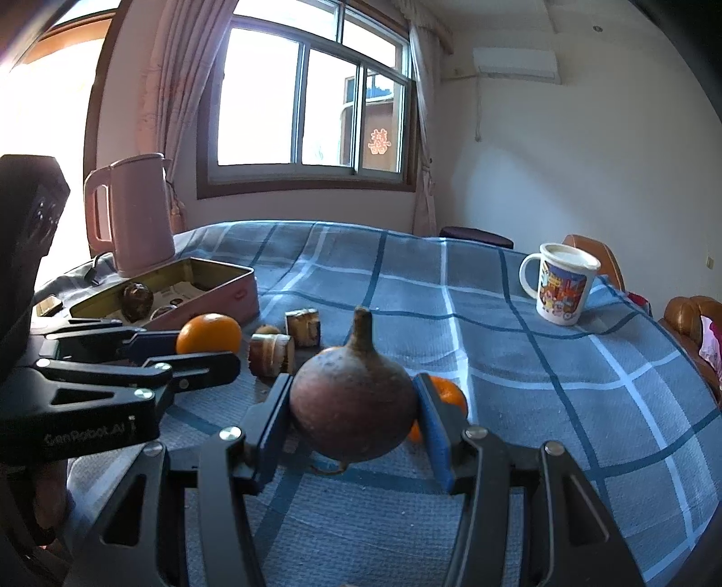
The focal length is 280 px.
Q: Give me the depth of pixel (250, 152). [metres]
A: 1.245m
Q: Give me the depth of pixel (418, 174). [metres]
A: 2.238m
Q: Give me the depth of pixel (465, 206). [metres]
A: 2.322m
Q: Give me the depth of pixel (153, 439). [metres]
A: 0.071m
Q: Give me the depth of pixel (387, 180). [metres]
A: 2.050m
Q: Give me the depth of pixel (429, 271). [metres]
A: 0.413m
